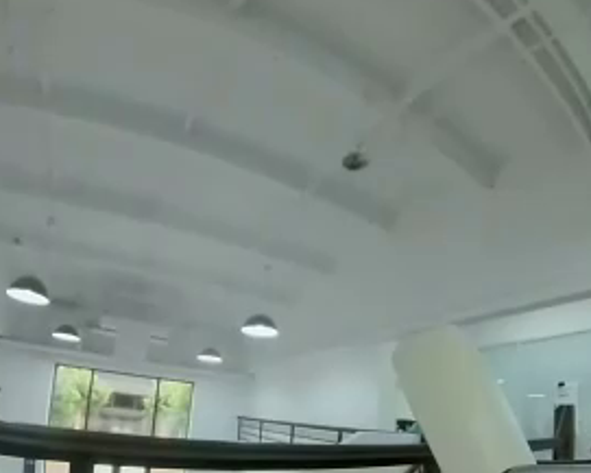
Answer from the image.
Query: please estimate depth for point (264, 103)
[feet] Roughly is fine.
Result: 11
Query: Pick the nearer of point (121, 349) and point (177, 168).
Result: point (177, 168)
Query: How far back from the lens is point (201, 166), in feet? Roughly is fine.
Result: 13
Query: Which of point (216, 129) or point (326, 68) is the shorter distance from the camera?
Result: point (326, 68)
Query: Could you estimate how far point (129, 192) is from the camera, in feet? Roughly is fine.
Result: 14
